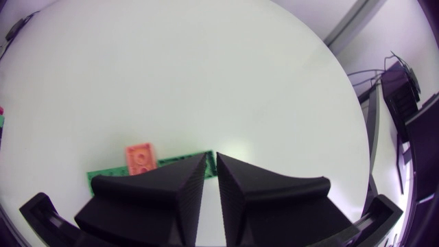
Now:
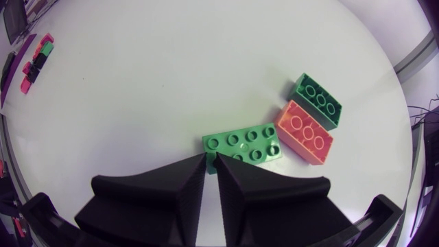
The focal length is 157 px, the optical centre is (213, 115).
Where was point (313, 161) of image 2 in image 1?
hidden
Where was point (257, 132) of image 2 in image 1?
hidden
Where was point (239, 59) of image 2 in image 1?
[96, 115]
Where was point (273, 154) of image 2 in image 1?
hidden
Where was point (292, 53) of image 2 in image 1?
[142, 89]
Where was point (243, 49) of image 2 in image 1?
[99, 103]
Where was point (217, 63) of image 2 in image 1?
[82, 124]
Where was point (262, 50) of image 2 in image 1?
[113, 98]
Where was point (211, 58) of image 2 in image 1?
[79, 121]
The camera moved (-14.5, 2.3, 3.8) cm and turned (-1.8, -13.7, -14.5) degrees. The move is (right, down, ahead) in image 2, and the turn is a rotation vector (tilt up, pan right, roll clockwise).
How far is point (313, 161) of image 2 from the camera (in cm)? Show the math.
In image 1: hidden, so can't triangulate
Estimated depth ~ 12.5 cm
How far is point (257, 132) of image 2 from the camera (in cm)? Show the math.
In image 1: hidden, so can't triangulate
Estimated depth ~ 13.4 cm
